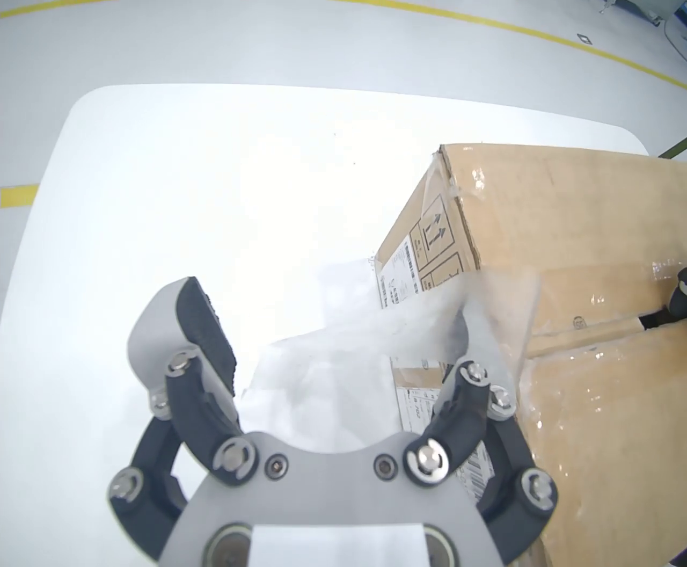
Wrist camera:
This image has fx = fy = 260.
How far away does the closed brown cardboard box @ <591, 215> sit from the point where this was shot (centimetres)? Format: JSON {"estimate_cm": 15.2}
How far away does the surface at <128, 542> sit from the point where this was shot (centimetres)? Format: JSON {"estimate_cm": 19.9}
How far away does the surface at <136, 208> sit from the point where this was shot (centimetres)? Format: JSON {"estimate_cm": 28.9}
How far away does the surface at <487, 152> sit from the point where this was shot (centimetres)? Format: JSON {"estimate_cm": 15.4}
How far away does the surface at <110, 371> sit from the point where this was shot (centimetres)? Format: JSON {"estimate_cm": 23.8}
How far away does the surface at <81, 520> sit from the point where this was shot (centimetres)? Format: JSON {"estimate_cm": 19.8}
